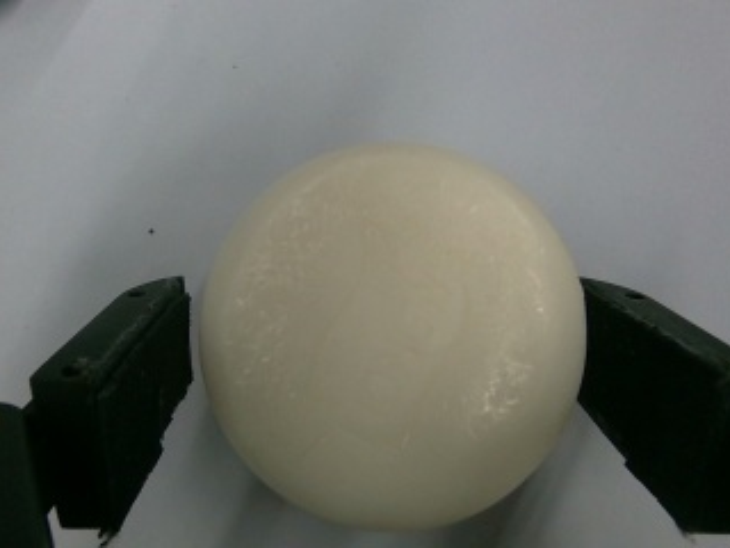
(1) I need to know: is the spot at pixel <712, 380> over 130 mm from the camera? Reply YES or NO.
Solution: NO
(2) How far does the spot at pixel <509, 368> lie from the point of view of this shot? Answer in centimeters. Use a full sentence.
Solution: The range from the camera to the spot at pixel <509, 368> is 7.7 cm.
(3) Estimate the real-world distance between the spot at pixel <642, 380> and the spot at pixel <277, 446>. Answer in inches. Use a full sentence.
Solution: Going straight from the spot at pixel <642, 380> to the spot at pixel <277, 446> covers 2.2 in.
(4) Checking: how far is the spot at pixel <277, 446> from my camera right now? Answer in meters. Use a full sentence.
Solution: The spot at pixel <277, 446> has a depth from the camera of 0.077 m.
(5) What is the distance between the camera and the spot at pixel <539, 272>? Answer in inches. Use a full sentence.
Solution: The depth of the spot at pixel <539, 272> is 3.1 in.
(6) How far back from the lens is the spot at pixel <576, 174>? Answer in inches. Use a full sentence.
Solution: In this image, the depth of the spot at pixel <576, 174> is roughly 4.8 in.
